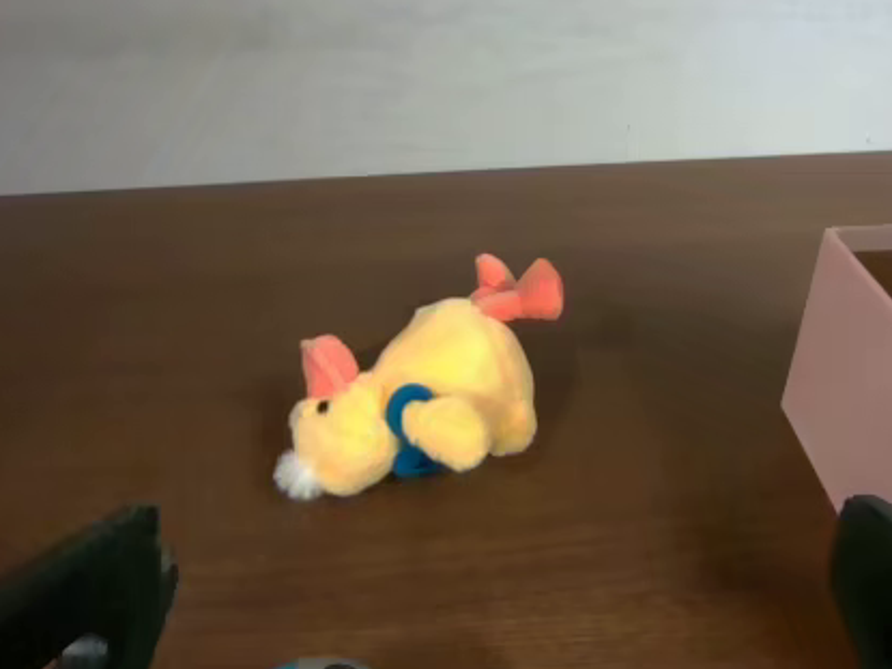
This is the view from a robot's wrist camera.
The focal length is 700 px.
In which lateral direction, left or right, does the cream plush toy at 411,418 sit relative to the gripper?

Left

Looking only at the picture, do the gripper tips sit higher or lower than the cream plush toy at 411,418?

Lower

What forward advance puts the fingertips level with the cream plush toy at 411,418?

17.2 cm

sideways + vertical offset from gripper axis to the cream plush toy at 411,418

Left by 4.1 cm / down by 10.7 cm

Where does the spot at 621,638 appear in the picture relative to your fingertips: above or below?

Below

